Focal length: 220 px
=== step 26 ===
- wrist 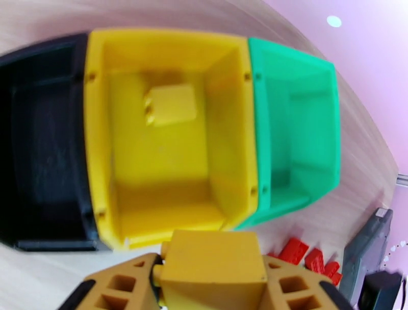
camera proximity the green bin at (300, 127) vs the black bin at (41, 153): the black bin
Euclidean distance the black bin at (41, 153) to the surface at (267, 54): 23.5 centimeters
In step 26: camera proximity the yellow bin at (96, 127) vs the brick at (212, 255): the brick
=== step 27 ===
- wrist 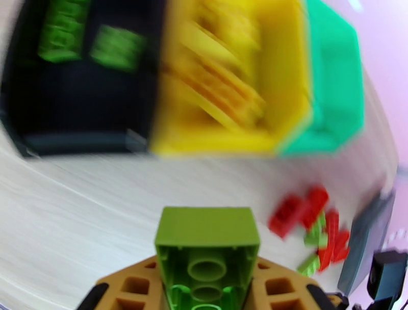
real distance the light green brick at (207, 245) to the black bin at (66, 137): 13.0 centimeters
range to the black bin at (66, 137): 12.9 centimeters
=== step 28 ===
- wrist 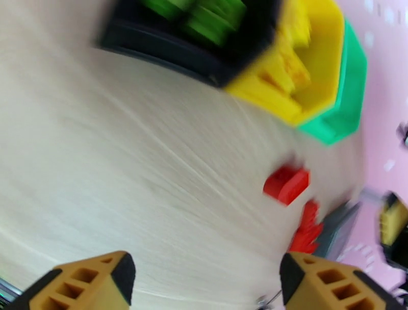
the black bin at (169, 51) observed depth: 14.0 centimeters
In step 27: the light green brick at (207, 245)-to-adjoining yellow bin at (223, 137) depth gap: 12.0 centimeters
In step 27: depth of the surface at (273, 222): 26.6 centimeters
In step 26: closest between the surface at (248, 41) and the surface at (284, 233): the surface at (248, 41)
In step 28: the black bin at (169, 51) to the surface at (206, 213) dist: 19.0 centimeters
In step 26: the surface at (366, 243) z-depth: 34.8 centimeters
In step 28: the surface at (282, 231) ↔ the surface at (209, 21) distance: 37.0 centimeters
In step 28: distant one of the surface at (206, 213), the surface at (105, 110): the surface at (206, 213)
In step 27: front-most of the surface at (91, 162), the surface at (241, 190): the surface at (91, 162)
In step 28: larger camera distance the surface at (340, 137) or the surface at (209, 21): the surface at (340, 137)
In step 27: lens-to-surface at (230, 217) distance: 6.7 centimeters
